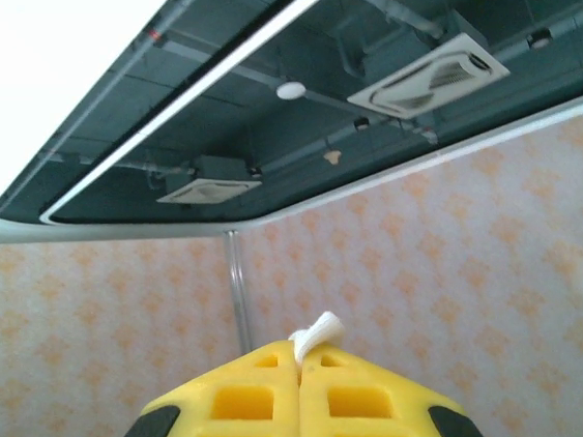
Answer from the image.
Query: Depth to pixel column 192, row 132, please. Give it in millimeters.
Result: 4584 millimeters
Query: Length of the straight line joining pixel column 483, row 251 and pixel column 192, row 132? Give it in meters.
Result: 4.266 meters
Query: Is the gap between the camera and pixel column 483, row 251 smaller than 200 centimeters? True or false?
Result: true
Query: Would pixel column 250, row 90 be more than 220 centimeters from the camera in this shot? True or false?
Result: true
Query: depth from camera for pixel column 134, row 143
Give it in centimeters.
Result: 297.0 centimeters
